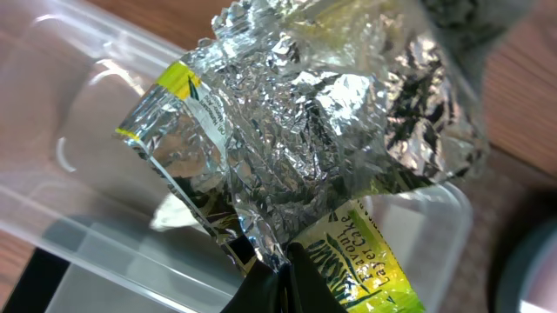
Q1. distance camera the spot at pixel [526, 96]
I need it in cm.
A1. The depth is 27.9 centimeters.

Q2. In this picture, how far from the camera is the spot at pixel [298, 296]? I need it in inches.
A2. Somewhere near 2.4 inches.

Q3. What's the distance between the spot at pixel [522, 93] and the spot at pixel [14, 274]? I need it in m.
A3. About 0.499 meters.

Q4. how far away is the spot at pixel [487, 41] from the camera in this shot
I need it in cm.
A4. Looks like 28.0 centimeters.

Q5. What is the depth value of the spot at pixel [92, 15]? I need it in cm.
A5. 25.8 centimeters from the camera.

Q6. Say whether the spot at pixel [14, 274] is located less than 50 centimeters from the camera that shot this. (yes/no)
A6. yes

